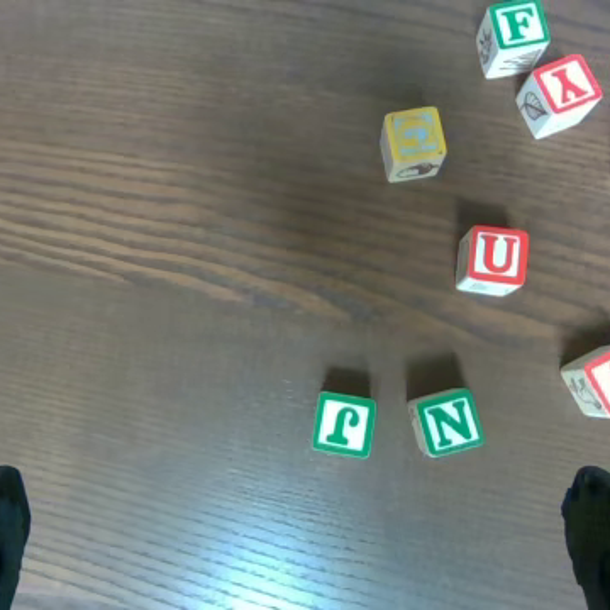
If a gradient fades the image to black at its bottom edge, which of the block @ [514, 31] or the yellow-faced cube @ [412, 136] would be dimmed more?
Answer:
the yellow-faced cube
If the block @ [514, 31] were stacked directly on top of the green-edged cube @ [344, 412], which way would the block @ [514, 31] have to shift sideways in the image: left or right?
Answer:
left
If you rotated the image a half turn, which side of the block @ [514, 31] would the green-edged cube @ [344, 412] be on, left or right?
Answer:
right
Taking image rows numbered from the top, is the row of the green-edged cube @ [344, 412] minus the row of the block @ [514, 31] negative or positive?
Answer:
positive
